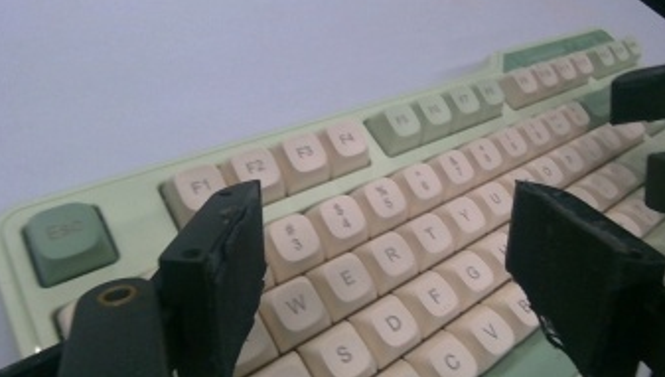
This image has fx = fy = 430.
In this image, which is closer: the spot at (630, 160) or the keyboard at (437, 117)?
The keyboard at (437, 117)
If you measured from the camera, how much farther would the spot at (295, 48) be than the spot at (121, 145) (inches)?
2.6 inches
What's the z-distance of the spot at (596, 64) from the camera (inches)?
10.0 inches
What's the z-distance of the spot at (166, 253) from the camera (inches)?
2.8 inches
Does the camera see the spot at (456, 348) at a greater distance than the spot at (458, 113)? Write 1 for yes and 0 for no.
0
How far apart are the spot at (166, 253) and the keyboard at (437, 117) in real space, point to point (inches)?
5.5 inches
